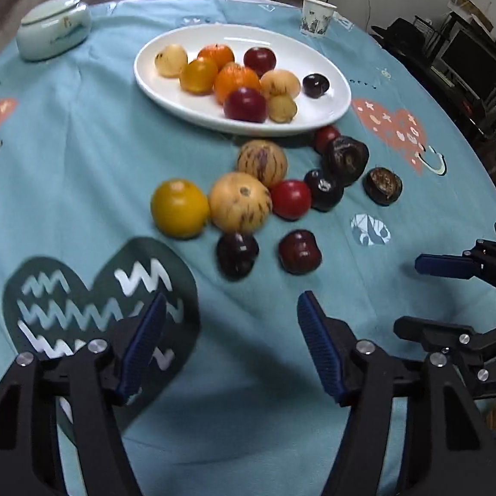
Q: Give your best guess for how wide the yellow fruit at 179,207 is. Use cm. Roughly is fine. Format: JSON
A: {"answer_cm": 4}
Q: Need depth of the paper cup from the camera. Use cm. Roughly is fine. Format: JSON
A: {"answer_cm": 37}
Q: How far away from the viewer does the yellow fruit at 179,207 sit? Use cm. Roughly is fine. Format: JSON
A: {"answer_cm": 16}
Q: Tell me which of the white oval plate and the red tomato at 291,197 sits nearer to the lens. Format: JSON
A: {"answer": "red tomato"}
